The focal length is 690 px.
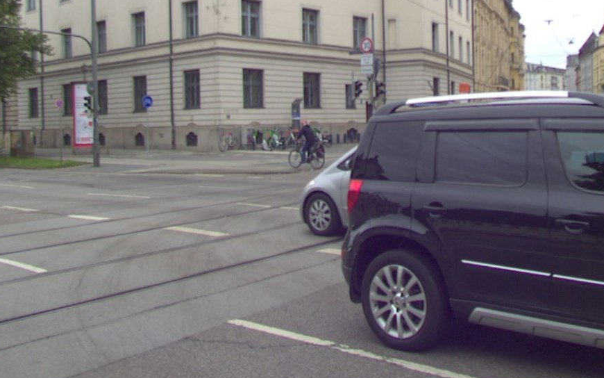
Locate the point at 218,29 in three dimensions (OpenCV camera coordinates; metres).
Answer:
(-4.70, -8.77, 39.06)

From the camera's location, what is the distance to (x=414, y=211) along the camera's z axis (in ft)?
14.6

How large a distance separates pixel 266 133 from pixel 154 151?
7281mm

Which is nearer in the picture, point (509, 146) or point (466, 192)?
point (466, 192)

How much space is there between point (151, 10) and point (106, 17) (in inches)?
209

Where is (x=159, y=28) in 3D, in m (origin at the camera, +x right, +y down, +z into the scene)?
(-8.79, -9.67, 42.88)

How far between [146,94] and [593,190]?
42.5 meters

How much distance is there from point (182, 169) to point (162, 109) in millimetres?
11770

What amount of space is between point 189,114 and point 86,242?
104ft

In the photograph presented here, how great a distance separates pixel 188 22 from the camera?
1622 inches

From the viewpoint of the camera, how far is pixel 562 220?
12.2ft

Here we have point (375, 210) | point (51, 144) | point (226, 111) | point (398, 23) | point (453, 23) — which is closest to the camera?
point (375, 210)

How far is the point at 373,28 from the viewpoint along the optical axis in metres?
48.8

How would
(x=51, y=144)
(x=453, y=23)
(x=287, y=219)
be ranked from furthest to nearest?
(x=453, y=23), (x=51, y=144), (x=287, y=219)

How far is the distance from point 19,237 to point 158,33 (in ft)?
110

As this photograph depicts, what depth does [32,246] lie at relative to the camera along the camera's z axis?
10.2 meters

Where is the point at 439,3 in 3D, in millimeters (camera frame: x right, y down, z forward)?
(10611, -13831, 51911)

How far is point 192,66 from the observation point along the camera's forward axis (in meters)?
40.6

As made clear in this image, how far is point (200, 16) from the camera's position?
3979 centimetres

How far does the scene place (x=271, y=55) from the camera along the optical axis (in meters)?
41.9

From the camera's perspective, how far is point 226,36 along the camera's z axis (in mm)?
39473

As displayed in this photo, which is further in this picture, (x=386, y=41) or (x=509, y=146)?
(x=386, y=41)
